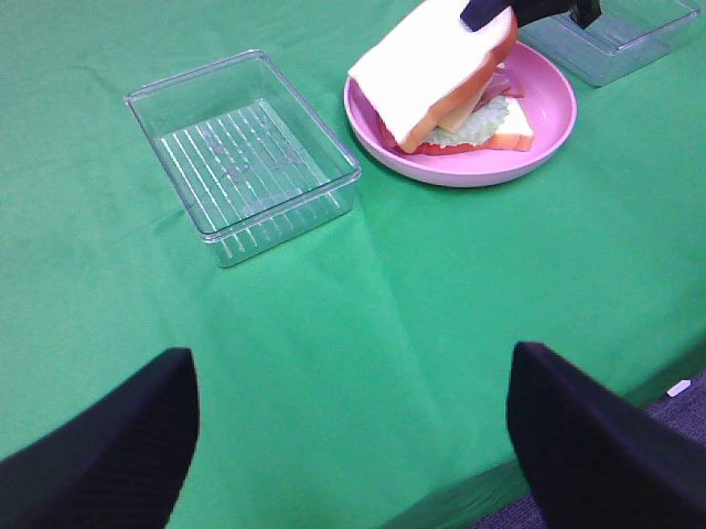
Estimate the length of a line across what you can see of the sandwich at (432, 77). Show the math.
Physical span ≈ 15.4 cm
Endpoints: (356, 81), (511, 73)
Span in pixels = √((511 - 356)² + (81 - 73)²) = 155 px
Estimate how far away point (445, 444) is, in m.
0.344
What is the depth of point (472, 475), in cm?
33.5
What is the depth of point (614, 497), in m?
0.078
